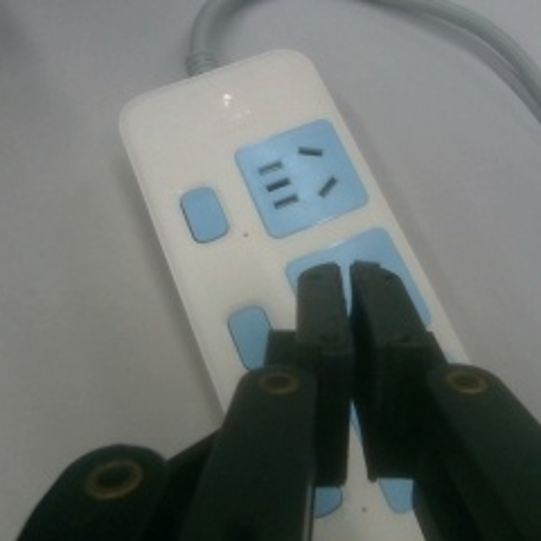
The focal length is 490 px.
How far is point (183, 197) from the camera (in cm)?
15.3
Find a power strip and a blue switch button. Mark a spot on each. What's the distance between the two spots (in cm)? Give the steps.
Power strip: pixel (267, 206), depth ≈ 15.2 cm
Blue switch button: pixel (204, 213), depth ≈ 15.2 cm
Offset across the image ≈ 2.0 cm
Depth offset = 15.2 - 15.2 = 0.0 cm
Straight-line distance = √(offset across the image² + depth offset²) = √(2.0² + 0.0²) = 2.0 cm
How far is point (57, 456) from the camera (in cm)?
15.6
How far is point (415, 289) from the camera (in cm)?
14.6
